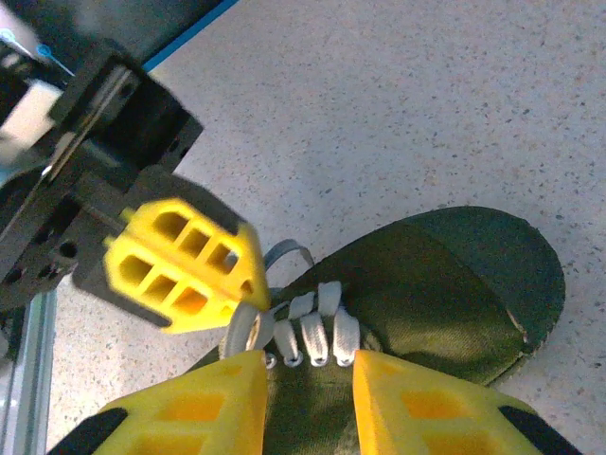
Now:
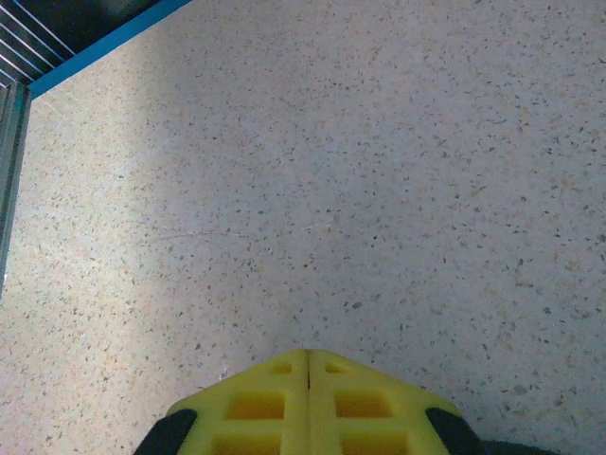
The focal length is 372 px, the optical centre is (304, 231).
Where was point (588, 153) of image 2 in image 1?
[472, 60]
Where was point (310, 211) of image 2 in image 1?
[290, 145]
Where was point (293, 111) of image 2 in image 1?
[272, 88]
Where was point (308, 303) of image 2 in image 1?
[294, 200]
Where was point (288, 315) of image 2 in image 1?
[280, 211]
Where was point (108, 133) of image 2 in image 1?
hidden
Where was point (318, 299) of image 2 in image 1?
[301, 195]
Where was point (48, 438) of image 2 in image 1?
[108, 345]
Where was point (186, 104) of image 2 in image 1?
[192, 105]
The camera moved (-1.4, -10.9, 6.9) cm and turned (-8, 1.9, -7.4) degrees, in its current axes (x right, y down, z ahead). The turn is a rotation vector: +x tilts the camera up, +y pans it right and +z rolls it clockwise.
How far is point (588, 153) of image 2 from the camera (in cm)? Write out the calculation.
Same point in image 1: (472, 60)
Lens distortion: small
With the camera's turn undone = (472, 60) rotated by (8, -1.9, 7.4) degrees = (494, 20)
Parallax in y = 20 - 153 = -133 px
Pixels from centre = 20 - 231 = -211 px
Depth = (focal length * move down - pixels from centre * move ahead) / parallax = (372 * (-10.9) - (-211) * 6.9) / (-133) = (-4054.8 - (-1455.9)) / (-133) = -2598.9 / (-133) = 19.5 cm
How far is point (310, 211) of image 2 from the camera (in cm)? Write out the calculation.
Same point in image 1: (290, 145)
Lens distortion: small
With the camera's turn undone = (290, 145) rotated by (8, -1.9, 7.4) degrees = (292, 86)
Parallax in y = 86 - 211 = -125 px
Pixels from centre = 86 - 231 = -145 px
Depth = (focal length * move down - pixels from centre * move ahead) / parallax = (372 * (-10.9) - (-145) * 6.9) / (-125) = (-4054.8 - (-1000.5)) / (-125) = -3054.3 / (-125) = 24.4 cm
